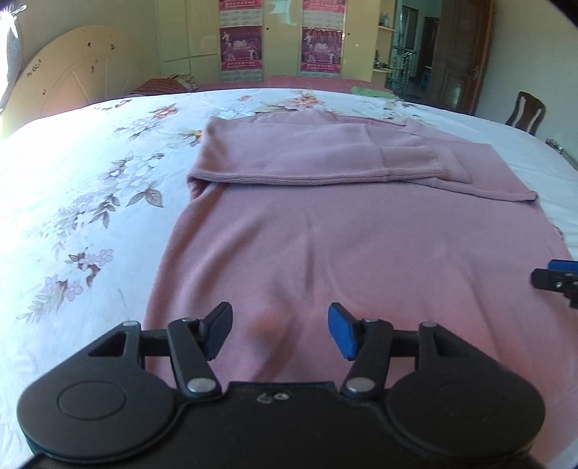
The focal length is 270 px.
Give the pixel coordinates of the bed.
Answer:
(72, 216)

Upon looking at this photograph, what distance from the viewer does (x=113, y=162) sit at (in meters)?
0.335

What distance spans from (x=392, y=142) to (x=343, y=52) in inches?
97.03

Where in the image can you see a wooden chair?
(527, 112)

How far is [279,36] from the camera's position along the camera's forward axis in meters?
1.940

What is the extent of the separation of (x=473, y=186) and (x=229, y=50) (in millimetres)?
2550

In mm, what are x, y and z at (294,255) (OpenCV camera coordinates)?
(10, 8, 213)

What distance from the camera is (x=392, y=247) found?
8.65 inches

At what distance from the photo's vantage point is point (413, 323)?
0.169 m

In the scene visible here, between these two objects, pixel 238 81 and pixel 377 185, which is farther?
pixel 238 81

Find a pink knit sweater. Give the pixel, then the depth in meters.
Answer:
(325, 237), 0.228 meters

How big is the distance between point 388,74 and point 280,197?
321.1cm

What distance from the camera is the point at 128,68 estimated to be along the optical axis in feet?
4.581

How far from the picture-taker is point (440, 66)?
8.060ft

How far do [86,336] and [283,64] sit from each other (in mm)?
2678

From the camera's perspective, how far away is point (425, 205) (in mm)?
265

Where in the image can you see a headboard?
[72, 72]

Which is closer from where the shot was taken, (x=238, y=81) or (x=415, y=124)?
(x=415, y=124)

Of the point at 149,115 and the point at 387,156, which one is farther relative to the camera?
the point at 149,115

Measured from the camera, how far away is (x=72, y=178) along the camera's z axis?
0.308m

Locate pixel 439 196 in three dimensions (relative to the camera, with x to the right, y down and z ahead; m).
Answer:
(0.189, -0.059, 0.281)
